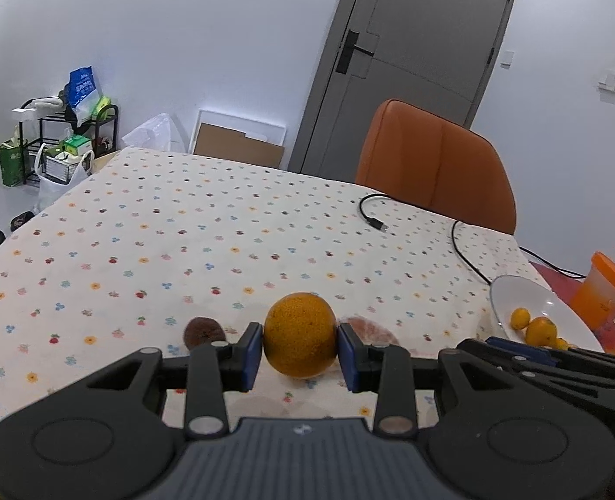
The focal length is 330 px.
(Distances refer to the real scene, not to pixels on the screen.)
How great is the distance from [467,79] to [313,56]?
0.811 meters

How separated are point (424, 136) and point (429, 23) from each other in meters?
1.163

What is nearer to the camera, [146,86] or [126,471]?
[126,471]

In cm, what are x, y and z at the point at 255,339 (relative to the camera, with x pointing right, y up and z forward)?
(-2.1, -3.6, 12.5)

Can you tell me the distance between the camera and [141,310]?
194 millimetres

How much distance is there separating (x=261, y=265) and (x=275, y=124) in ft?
4.641

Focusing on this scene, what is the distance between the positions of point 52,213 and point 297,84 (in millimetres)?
1425

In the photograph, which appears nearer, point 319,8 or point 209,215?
point 209,215

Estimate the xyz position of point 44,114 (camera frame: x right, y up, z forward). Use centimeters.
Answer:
(-140.2, 73.4, 119.1)

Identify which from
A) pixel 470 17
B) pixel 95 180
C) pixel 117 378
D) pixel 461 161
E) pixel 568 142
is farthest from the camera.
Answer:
pixel 470 17

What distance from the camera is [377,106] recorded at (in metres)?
1.483

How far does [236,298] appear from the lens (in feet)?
0.763

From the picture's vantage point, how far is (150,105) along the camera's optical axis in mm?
1415

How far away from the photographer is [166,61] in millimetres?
1300

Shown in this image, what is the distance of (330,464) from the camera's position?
48 mm

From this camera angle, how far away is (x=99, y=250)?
8.81 inches

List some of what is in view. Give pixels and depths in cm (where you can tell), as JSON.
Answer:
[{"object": "orange-lidded cup", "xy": [600, 287]}, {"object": "dark brown fruit", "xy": [204, 331], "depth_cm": 17.5}]

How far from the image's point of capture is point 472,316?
11.62 inches
